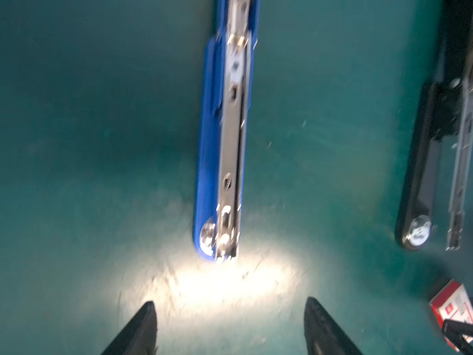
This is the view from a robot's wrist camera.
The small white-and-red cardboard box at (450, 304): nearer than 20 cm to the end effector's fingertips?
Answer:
No.
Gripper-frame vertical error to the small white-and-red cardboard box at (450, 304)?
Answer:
14.2 cm down.
